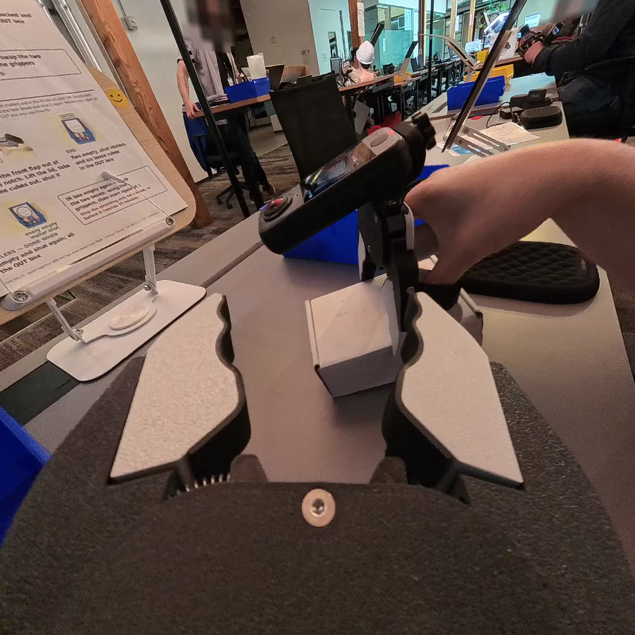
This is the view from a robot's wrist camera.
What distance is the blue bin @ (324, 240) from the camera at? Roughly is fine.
48 cm
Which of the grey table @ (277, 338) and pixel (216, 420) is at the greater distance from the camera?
The grey table @ (277, 338)
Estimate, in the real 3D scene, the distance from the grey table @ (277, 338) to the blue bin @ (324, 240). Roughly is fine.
20 cm
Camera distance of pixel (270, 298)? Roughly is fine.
46 cm
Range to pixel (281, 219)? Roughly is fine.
19 cm
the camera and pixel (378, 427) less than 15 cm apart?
No
